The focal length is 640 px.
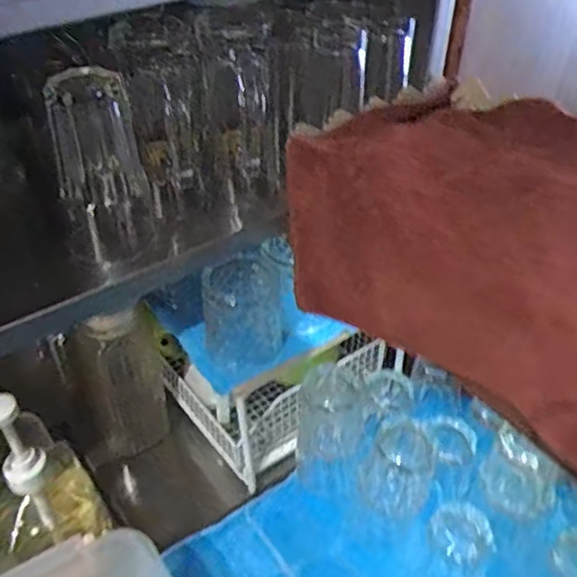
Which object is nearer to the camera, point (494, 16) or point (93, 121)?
point (93, 121)

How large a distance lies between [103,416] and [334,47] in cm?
54.2

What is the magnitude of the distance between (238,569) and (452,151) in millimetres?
514

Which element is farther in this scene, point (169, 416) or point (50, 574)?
point (169, 416)

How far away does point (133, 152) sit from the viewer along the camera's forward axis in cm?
59.0

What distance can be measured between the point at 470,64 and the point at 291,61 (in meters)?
0.297

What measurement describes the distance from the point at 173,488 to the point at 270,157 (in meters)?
0.465

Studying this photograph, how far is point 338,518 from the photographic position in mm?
761

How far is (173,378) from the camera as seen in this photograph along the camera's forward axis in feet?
2.745

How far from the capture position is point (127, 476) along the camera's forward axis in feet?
2.791

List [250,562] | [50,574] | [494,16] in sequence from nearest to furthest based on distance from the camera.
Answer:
[50,574] → [250,562] → [494,16]

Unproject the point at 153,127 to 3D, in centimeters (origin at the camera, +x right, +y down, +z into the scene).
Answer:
(-13.3, -15.9, 62.4)

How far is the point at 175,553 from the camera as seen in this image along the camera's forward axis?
726 mm

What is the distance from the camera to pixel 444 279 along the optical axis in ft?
1.553

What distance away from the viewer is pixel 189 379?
0.835 meters

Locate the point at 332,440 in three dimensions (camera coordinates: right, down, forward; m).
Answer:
(0.048, 0.169, 0.706)

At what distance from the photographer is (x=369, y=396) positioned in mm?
740

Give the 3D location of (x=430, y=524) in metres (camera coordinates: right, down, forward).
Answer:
(0.141, 0.235, 0.638)

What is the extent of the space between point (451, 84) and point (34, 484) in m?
0.592

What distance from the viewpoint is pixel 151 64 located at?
546 millimetres

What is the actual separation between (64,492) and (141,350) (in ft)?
0.609

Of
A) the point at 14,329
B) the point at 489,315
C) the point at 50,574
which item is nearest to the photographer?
the point at 489,315

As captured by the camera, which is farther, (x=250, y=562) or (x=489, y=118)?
(x=250, y=562)
